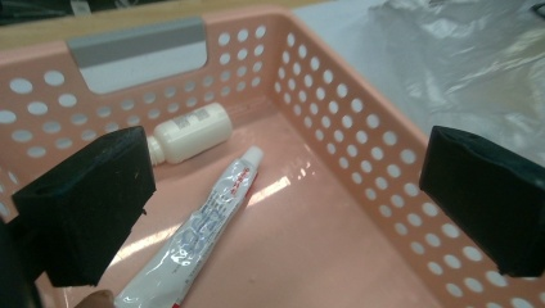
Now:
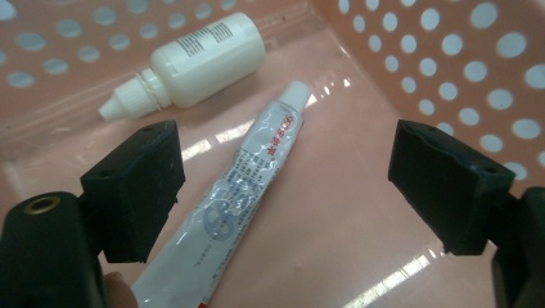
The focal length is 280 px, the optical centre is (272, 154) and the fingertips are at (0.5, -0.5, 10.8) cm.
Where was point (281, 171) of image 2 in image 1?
[241, 207]
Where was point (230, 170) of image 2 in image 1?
[203, 204]
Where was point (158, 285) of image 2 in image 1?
[143, 288]
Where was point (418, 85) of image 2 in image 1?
[336, 147]
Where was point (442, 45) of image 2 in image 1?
[342, 121]
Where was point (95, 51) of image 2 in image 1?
[116, 125]
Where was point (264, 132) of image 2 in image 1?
[229, 179]
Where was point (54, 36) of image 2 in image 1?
[93, 116]
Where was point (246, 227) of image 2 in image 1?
[213, 245]
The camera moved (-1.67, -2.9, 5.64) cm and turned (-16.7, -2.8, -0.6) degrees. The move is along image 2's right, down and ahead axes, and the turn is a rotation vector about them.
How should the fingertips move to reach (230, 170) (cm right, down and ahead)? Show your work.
Match in image 1: (203, 204)
Lens distortion: small
Without the rotation = (203, 204) rotated by (16.7, 2.8, 0.6) degrees = (218, 121)
Parallax in y = 121 − 170 = -49 px
Pixels from centre = 121 − 154 = -33 px
Depth = (focal length × move down − pixels from centre × move ahead) ÷ parallax = (280 × (-2.9) − (-33) × 5.64) ÷ (-49) = (-812 − (-186.12)) ÷ (-49) = -625.88 ÷ (-49) = 12.8 cm
Right of the camera = (x − centre x) × depth ÷ focal length = (230 − 272) × 12.8 ÷ 280 = -1.9 cm
Down from the camera = (y − centre y) × depth ÷ focal length = (170 − 154) × 12.8 ÷ 280 = 0.7 cm
Offset = (right, down, depth) − fingertips = (-1.9, 0.7, 12.8) − (0.5, -0.5, 10.8) = (-2.4, 1.2, 2.0) cm
Between the fingers? no
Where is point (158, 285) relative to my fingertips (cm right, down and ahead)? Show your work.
Match in image 1: (143, 288)
Lens distortion: small
Without the rotation = (143, 288) rotated by (16.7, 2.8, 0.6) degrees = (169, 195)
Parallax in y = 195 − 285 = -90 px
Pixels from centre = 195 − 154 = 41 px
Depth = (focal length × move down − pixels from centre × move ahead) ÷ parallax = (280 × (-2.9) − 41 × 5.64) ÷ (-90) = (-812 − 231.24) ÷ (-90) = -1043.24 ÷ (-90) = 11.6 cm
Right of the camera = (x − centre x) × depth ÷ focal length = (158 − 272) × 11.6 ÷ 280 = -4.7 cm
Down from the camera = (y − centre y) × depth ÷ focal length = (285 − 154) × 11.6 ÷ 280 = 5.4 cm
Offset = (right, down, depth) − fingertips = (-4.7, 5.4, 11.6) − (0.5, -0.5, 10.8) = (-5.2, 5.9, 0.8) cm
Between the fingers? no
